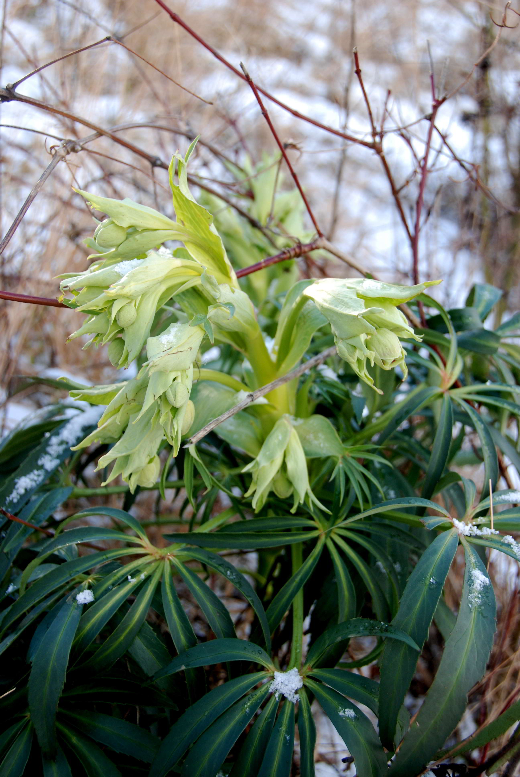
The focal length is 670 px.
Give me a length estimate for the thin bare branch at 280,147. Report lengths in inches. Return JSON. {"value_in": 4.0}
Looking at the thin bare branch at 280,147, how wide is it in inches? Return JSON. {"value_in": 0.1}
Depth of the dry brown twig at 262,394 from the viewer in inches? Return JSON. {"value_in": 12.8}
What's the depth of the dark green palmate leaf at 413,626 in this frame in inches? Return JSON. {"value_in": 10.9}
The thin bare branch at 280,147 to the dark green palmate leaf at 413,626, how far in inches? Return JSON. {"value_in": 10.0}
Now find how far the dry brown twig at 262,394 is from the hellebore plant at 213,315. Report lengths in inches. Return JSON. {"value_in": 1.8}
